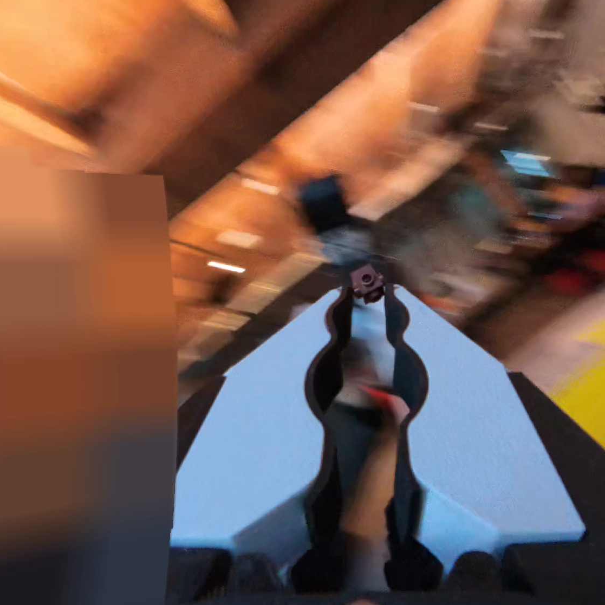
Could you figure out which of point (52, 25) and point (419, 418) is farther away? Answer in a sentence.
From the camera's viewpoint, the farther of point (52, 25) and point (419, 418) is point (52, 25).

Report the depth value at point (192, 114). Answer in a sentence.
Along the camera's viewing axis, point (192, 114) is 3250 mm out.

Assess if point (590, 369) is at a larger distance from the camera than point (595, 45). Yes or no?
no

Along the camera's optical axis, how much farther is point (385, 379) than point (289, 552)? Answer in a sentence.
The depth of point (385, 379) exceeds that of point (289, 552) by 294 mm.

